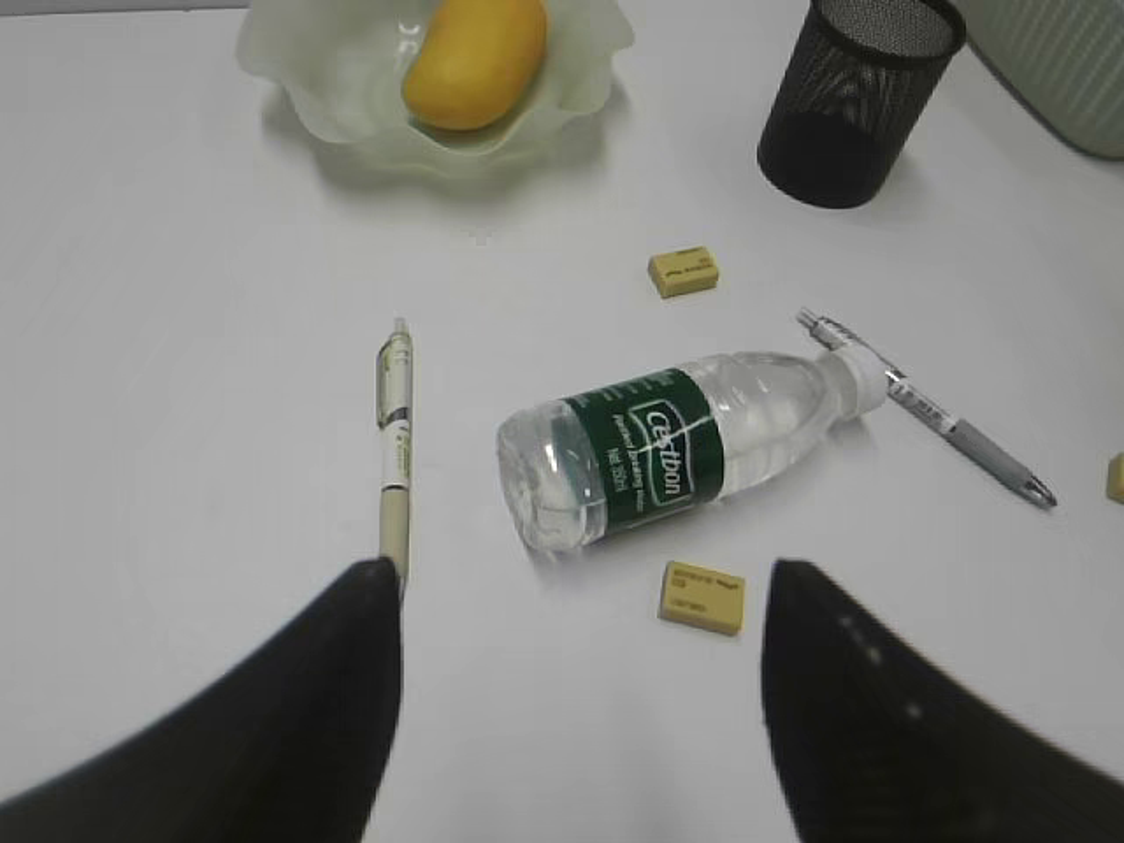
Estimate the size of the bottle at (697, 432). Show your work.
Physical span: about 17.7 cm
Opposite edges: (504, 493), (884, 374)
Span in pixels = sqrt((884 - 504)^2 + (493 - 374)^2) = 398 px
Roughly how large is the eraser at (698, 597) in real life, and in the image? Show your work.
Physical span: about 3.3 cm
Opposite edges: (662, 588), (742, 608)
Span in pixels = sqrt((742 - 662)^2 + (608 - 588)^2) = 82 px
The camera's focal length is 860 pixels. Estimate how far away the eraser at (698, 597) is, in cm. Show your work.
Depth = focal length * physical span / span in pixels = 860 * 3.3 / 82 = 34.6 cm
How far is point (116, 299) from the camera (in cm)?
41.8
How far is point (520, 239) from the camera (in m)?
0.469
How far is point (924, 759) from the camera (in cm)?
7.3
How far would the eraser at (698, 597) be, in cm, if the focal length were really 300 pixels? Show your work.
Depth = focal length * physical span / span in pixels = 300 * 3.3 / 82 = 12.1 cm
